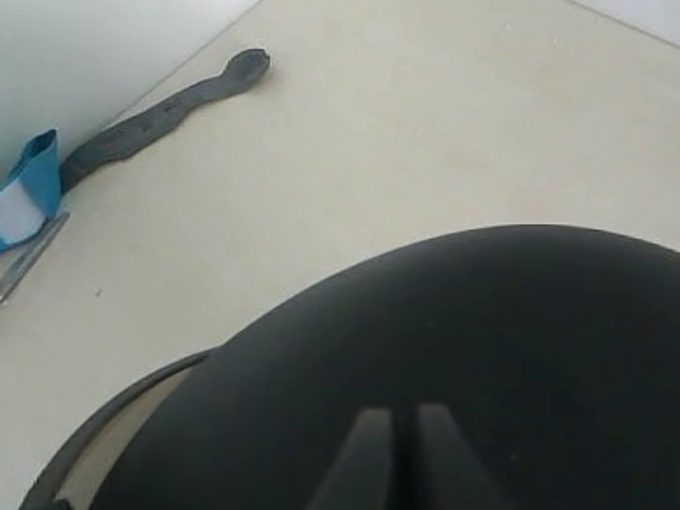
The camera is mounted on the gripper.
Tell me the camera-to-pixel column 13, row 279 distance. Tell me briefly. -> Close to 897 millimeters.
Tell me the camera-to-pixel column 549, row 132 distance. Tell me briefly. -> Close to 727 millimeters.
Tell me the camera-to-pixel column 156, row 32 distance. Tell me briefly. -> Close to 979 millimeters.
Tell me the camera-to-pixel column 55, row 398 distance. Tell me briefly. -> Close to 778 millimeters.
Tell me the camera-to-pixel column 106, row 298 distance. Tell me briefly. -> Close to 827 millimeters.
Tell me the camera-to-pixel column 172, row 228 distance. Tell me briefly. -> Close to 851 millimeters.
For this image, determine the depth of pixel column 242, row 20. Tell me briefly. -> Approximately 1025 millimeters.
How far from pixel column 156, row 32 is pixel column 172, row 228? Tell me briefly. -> Roughly 260 millimeters in a straight line.
